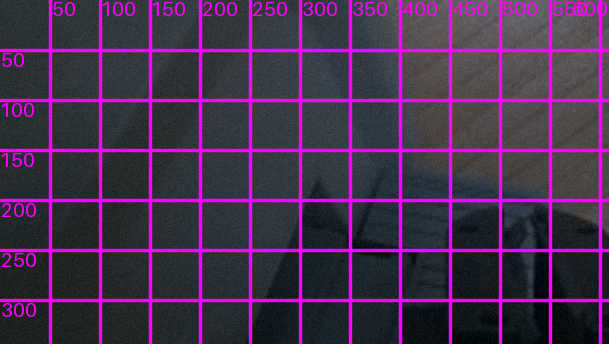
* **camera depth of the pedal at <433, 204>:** 12.3 centimetres
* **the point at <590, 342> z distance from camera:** 6.7 centimetres
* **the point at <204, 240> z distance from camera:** 9.5 centimetres
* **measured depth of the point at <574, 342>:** 7.0 centimetres
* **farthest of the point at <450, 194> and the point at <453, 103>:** The point at <453, 103>
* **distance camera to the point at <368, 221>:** 12.9 centimetres
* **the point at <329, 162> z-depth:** 11.7 centimetres
